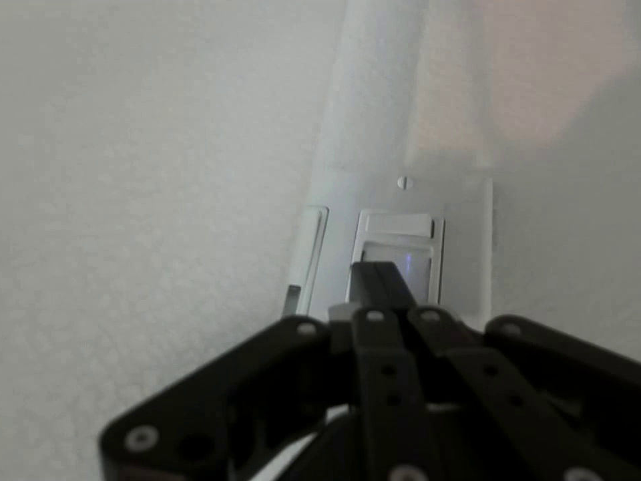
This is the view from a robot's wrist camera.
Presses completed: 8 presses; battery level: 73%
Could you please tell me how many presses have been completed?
8 presses
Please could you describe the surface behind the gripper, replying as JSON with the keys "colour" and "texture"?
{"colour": "pale grey or off-white", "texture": "slightly bumpy"}
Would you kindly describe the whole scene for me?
A black mechanical gripper reaches up from the bottom of the view towards a pale, textured wall. In front of it is a light-coloured plate with a rocker-style switch, a screw above it and another narrow fitting to the left. A soft shadow and a faint pinkish patch appear on the wall towards the upper right.
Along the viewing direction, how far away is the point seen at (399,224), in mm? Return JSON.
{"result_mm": 196}
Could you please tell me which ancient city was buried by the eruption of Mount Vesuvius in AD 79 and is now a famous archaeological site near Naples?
Pompeii was buried by the eruption of Mount Vesuvius in AD 79.
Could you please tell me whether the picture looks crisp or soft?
Soft and slightly hazy
